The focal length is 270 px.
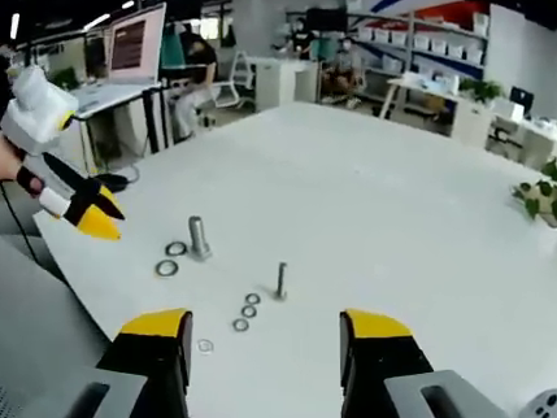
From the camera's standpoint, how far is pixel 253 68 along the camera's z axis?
3724 mm

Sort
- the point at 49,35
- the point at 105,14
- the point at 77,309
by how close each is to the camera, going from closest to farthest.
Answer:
the point at 77,309 → the point at 49,35 → the point at 105,14

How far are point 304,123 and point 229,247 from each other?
682mm

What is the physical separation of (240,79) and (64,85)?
2.58 meters

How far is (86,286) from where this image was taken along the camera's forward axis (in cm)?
31.3

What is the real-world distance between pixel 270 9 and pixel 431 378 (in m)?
6.89

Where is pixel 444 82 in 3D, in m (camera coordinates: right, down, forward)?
(2.119, -1.521, 2.706)

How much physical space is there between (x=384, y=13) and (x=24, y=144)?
6.18 meters

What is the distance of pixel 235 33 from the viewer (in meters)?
5.65

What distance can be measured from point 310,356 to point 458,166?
0.76 m

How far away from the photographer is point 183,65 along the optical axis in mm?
1895

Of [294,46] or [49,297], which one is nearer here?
[49,297]

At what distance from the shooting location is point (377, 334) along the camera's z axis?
0.09 m

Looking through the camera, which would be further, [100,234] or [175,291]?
[175,291]

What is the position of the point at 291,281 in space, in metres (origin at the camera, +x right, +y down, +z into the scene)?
(0.018, 0.098, 0.363)

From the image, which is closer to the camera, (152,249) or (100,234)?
(100,234)

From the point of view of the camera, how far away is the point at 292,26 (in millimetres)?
5133

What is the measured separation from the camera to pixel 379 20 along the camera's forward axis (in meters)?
4.33

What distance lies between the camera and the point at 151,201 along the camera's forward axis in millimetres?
503

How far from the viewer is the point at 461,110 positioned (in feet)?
7.44

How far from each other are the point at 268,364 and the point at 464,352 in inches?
9.74

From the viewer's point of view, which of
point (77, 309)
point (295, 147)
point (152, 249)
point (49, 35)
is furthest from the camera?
point (49, 35)

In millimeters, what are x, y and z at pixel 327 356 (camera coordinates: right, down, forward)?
(57, 163, 270)
